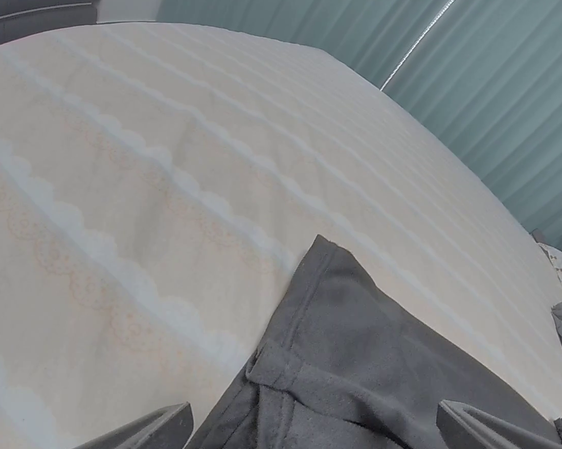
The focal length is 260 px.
Point column 546, row 367 from point column 201, row 378, distance, in centimetres? Round it. Format: JSON
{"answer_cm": 51}
Which has the larger distance to the camera, point column 283, row 376 or point column 298, row 272? Format: JSON
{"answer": "point column 298, row 272"}
Report the depth value at point column 201, row 378. (in centimetres) Round it. Format: JSON
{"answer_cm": 11}
Roughly how much farther back than point column 93, row 205 is point column 219, row 69, in centimetres? Round it. Format: JSON
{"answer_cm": 22}
Which of these is closer to the viewer: point column 484, row 197 or point column 546, row 367? Format: JSON
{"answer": "point column 546, row 367"}
